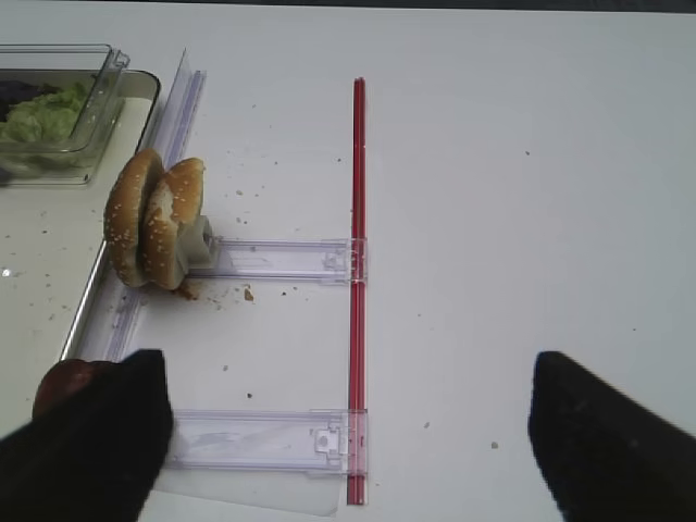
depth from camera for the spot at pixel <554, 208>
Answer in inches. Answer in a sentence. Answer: Looking through the camera, the spot at pixel <554, 208> is about 17.6 in away.
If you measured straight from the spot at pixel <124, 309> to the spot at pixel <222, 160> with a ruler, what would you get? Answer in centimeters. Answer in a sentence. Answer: Between the spot at pixel <124, 309> and the spot at pixel <222, 160>, the distance is 15.9 cm.
